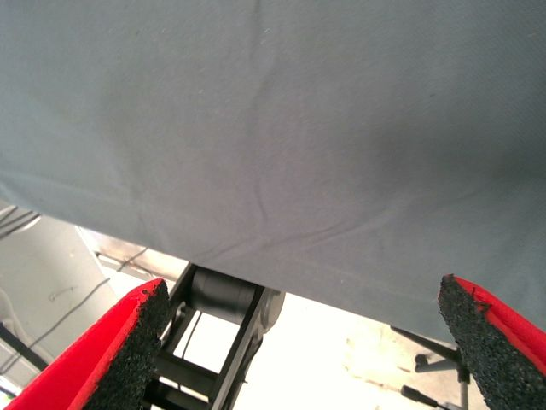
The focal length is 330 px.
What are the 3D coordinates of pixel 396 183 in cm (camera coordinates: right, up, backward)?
(6.5, 1.5, -17.7)

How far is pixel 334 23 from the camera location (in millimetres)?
139

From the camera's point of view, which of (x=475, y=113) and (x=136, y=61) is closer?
(x=475, y=113)

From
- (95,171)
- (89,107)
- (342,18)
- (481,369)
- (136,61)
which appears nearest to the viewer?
(481,369)

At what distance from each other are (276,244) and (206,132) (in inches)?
3.75

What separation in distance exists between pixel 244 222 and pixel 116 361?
17.7cm

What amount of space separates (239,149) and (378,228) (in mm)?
98

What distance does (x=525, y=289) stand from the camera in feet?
0.617

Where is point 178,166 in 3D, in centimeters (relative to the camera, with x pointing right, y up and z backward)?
(-6.8, 3.2, -23.1)

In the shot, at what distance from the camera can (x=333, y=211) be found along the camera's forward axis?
0.675 ft

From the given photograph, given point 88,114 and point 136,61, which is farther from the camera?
point 88,114

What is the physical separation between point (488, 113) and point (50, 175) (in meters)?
0.342

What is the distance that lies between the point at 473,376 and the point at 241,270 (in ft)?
0.710

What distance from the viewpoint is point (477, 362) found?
0.081 m

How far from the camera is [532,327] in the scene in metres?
0.071

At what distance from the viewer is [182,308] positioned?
632 millimetres

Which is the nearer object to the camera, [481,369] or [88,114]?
[481,369]

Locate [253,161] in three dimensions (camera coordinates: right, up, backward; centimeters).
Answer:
(-1.3, 3.1, -20.3)

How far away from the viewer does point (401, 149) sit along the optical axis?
0.164m

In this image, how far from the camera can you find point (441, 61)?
0.437ft

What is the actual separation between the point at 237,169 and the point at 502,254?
0.161 m

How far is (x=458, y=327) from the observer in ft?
0.292

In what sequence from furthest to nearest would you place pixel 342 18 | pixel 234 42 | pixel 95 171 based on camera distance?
pixel 95 171, pixel 234 42, pixel 342 18
